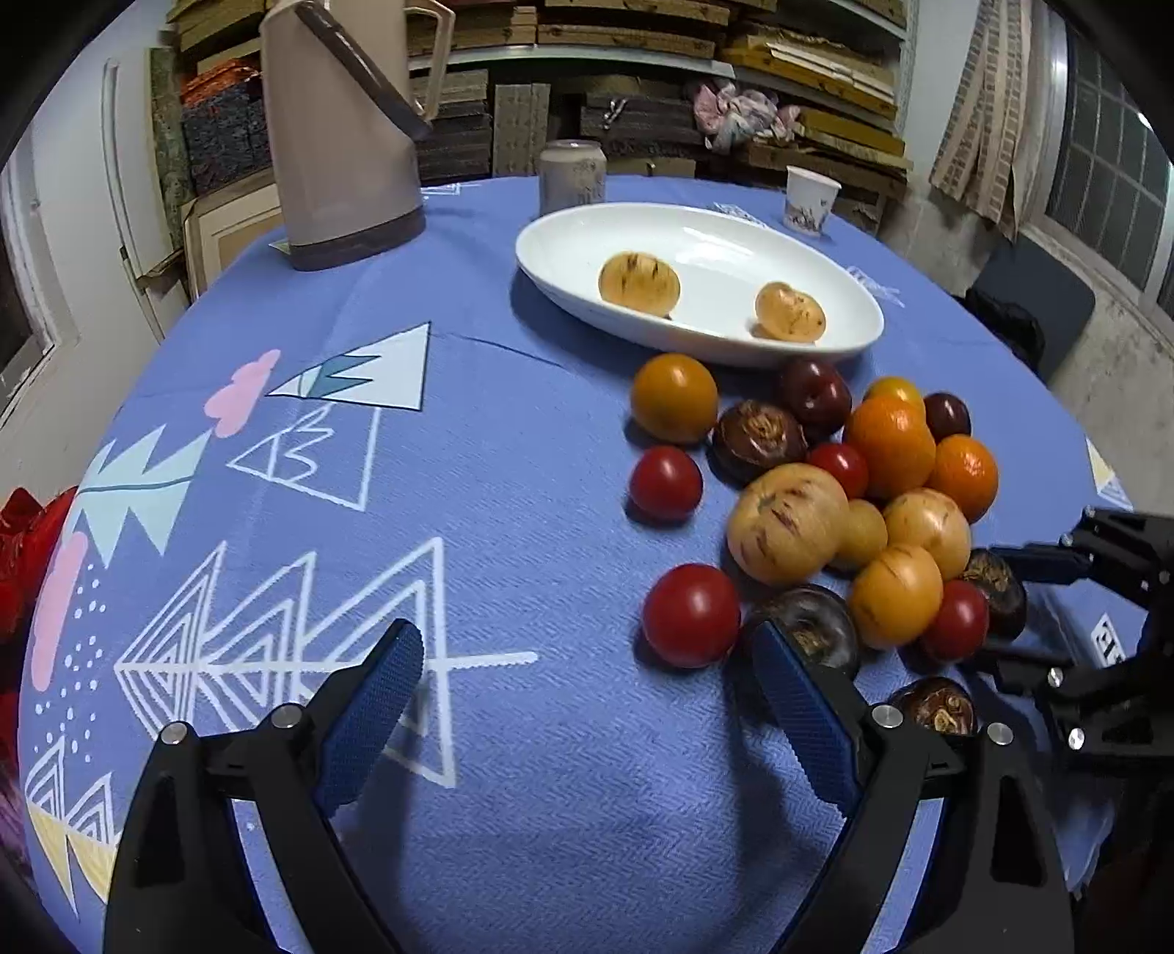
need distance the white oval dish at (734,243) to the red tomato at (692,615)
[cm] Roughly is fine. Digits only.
36
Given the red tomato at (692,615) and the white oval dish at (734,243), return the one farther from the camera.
white oval dish
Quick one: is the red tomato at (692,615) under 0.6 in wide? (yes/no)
No
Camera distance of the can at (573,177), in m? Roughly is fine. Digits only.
0.34
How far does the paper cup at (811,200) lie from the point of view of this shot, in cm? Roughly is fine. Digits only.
42
